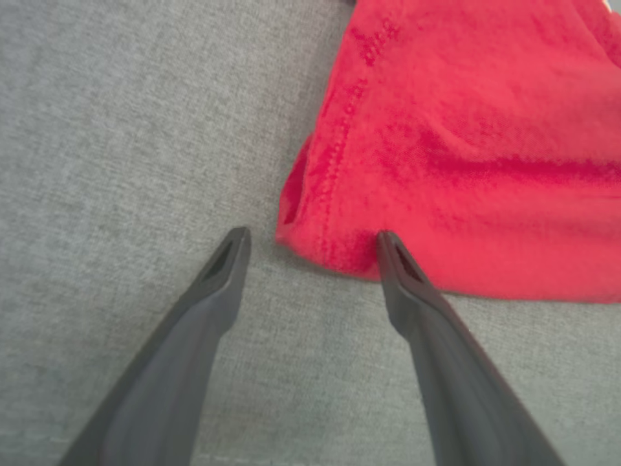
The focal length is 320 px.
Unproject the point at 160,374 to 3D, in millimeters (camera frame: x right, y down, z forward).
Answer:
(-29, 27, 60)

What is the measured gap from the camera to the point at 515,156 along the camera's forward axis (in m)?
0.13

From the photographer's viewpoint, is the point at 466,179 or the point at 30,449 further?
the point at 466,179

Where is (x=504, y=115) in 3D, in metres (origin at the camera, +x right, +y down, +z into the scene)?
(0.079, -0.048, 0.126)

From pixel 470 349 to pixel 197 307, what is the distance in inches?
2.37

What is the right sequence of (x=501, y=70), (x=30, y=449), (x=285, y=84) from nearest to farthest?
1. (x=30, y=449)
2. (x=285, y=84)
3. (x=501, y=70)

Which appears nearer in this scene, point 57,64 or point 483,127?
point 57,64

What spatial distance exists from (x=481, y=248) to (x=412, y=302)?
6.8 centimetres

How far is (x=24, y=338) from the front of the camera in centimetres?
7.7

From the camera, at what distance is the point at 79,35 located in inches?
3.43

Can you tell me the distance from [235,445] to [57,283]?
0.07 meters

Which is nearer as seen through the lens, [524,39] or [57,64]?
[57,64]

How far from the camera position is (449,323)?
7.2cm

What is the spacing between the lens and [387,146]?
0.11m

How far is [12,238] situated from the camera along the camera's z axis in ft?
0.25

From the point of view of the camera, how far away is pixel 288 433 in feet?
0.34

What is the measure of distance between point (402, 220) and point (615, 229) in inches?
4.93

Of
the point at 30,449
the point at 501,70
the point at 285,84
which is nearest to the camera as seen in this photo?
the point at 30,449

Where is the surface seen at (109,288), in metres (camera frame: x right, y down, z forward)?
(-0.055, 0.015, 0.084)

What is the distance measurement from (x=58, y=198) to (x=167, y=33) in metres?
0.06

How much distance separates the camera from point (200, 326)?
2.76 inches

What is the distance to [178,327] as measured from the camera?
67 millimetres

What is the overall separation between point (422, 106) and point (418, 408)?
113mm
